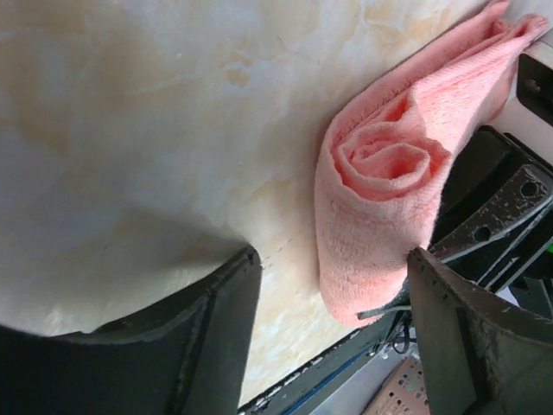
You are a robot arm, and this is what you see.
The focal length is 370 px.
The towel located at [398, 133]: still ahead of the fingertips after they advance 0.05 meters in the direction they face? no
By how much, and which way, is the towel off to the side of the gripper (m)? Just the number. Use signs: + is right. 0.025
